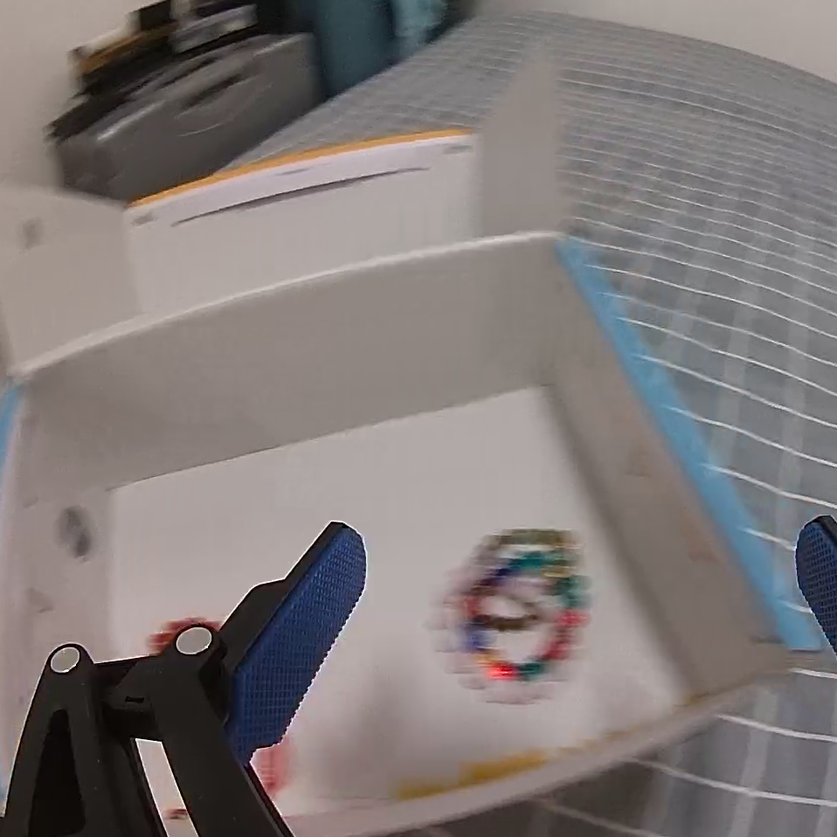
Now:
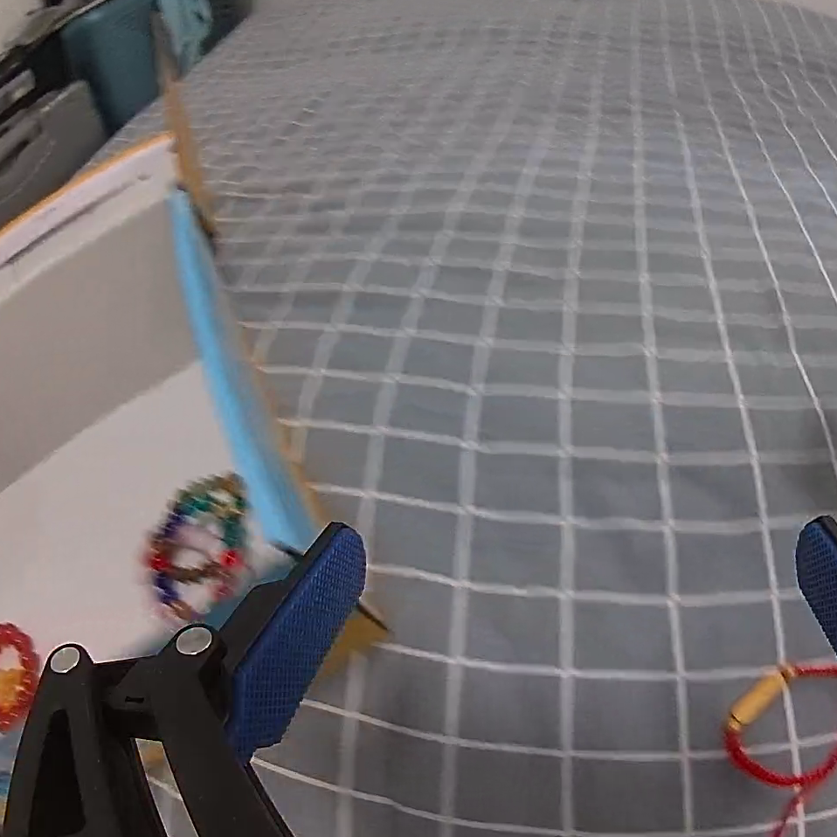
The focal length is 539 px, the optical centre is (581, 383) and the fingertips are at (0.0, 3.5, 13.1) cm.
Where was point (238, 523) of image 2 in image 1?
[579, 584]
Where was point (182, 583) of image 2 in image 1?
[498, 632]
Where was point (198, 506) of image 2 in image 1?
[527, 558]
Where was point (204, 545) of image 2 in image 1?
[533, 598]
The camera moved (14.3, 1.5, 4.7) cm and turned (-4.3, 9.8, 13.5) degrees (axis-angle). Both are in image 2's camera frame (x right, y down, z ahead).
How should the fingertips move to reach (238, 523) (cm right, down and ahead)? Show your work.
Match in image 1: (579, 584)
Lens distortion: too large to triangulate
Estimated depth ~ 22.3 cm
Right of the camera ~ -17.2 cm
Down from the camera ~ 7.0 cm
Offset = (right, down, depth) - fingertips = (-17.2, 7.0, 22.3) - (0.0, 3.5, 13.1) = (-17.2, 3.5, 9.2) cm
Between the fingers? no
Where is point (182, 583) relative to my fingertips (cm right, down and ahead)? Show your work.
Match in image 1: (498, 632)
Lens distortion: too large to triangulate
Estimated depth ~ 20.2 cm
Right of the camera ~ -20.1 cm
Down from the camera ~ 10.1 cm
Offset = (right, down, depth) - fingertips = (-20.1, 10.1, 20.2) - (0.0, 3.5, 13.1) = (-20.1, 6.6, 7.1) cm
Between the fingers? no
